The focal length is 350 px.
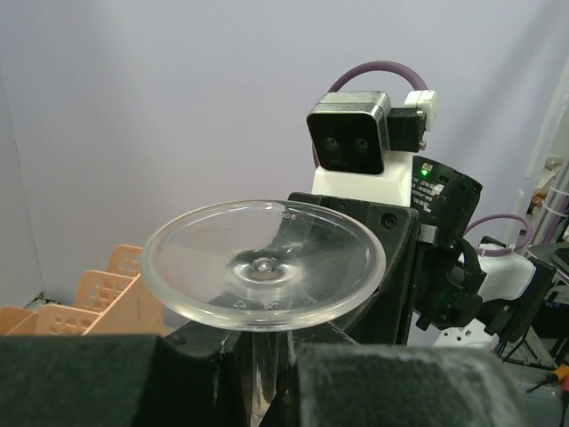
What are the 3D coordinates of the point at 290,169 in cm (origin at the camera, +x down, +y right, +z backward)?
(-9.2, 0.2, -68.1)

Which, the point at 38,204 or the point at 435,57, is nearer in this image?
the point at 435,57

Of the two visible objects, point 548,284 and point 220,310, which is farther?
point 548,284

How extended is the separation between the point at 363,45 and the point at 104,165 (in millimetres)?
554

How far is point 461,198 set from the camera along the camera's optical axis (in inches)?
9.31

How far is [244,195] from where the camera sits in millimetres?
708

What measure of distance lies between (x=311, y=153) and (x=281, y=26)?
22.5 cm

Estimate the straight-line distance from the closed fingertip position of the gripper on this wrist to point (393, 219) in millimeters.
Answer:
65

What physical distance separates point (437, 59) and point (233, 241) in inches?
24.44

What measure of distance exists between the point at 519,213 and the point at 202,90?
2.183ft

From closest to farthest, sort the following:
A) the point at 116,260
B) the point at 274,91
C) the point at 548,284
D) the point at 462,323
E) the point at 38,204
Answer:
1. the point at 462,323
2. the point at 548,284
3. the point at 116,260
4. the point at 274,91
5. the point at 38,204

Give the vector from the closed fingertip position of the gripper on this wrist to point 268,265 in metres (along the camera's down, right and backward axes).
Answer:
(-0.011, 0.002, 0.052)

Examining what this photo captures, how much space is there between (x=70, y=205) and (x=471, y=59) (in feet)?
2.773

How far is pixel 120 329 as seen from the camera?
0.472 m

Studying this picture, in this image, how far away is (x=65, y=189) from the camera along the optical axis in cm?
73.7

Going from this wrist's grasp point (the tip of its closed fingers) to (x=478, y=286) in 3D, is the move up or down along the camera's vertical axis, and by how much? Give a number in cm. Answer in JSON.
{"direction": "down", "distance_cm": 3.6}

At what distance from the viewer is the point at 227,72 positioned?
618 mm

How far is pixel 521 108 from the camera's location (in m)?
0.611

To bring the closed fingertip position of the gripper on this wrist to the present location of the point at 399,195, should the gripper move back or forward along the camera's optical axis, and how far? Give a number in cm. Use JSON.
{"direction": "forward", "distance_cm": 4.3}

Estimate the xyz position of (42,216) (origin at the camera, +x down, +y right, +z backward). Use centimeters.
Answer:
(0.0, -55.5, -76.9)

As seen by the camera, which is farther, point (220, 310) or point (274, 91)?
point (274, 91)

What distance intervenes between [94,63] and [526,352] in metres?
1.111

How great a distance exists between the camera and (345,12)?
0.571 m

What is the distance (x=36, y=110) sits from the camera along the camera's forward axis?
0.671 metres

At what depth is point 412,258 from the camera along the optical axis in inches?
6.82

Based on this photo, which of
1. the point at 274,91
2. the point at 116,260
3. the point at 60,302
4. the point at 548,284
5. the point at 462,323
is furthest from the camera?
the point at 60,302

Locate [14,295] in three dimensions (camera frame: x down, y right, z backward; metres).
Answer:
(0.178, -0.616, -0.767)
